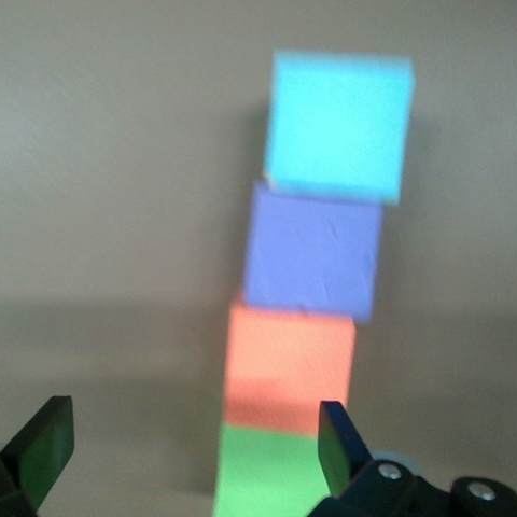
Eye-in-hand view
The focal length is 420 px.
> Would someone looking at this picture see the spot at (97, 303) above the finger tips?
yes
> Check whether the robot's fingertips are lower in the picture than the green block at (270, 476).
no
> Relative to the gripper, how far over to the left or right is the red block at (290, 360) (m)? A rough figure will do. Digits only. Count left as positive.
-0.04
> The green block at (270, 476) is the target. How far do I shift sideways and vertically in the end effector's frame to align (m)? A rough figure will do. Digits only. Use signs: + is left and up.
[-0.03, -0.05]
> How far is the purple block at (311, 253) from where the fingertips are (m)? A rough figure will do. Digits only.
0.10
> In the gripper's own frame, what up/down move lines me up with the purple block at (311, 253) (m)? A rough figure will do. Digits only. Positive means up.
0.06
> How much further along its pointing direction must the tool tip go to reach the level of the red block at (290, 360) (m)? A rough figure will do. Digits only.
0.04
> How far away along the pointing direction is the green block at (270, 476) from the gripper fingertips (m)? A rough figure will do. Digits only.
0.04
